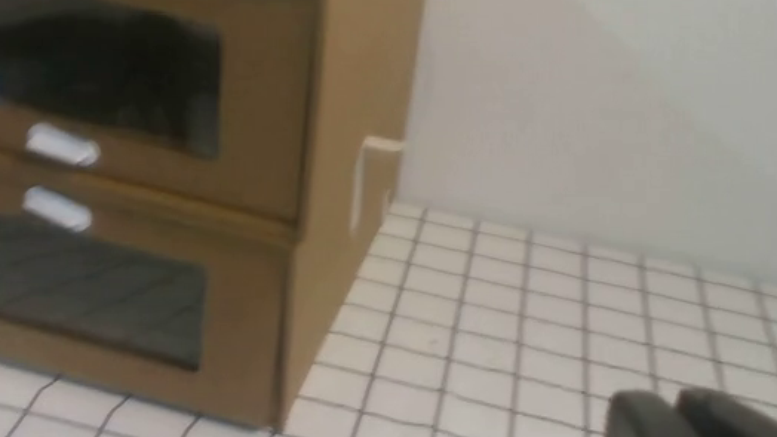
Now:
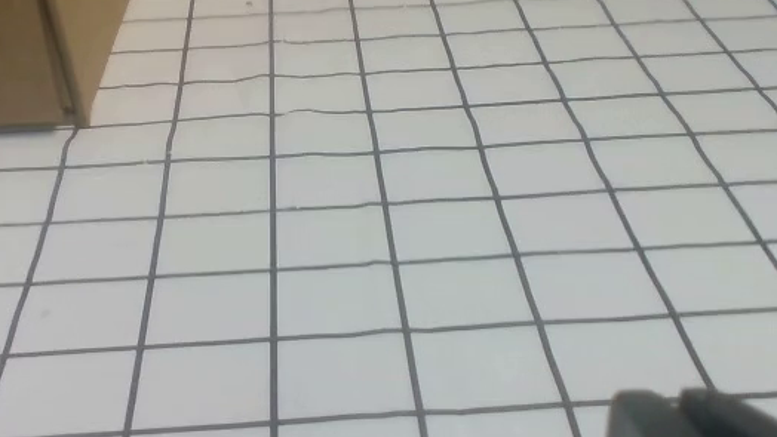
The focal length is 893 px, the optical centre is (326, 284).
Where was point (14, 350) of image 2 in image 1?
out of view
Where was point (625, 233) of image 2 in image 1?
out of view
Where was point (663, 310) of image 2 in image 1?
out of view
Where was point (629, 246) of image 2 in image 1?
out of view
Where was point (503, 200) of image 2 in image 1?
out of view
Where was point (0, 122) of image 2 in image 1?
[220, 415]
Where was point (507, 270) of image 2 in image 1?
out of view
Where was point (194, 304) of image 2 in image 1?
out of view
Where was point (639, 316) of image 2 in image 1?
out of view
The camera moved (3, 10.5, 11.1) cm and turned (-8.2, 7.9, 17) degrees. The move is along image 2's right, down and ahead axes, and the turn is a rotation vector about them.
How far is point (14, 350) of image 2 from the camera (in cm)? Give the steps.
In image 1: out of view, so can't triangulate
Estimated depth ≈ 31.9 cm
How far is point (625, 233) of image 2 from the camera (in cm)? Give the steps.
In image 1: out of view, so can't triangulate
Estimated depth ≈ 35.2 cm
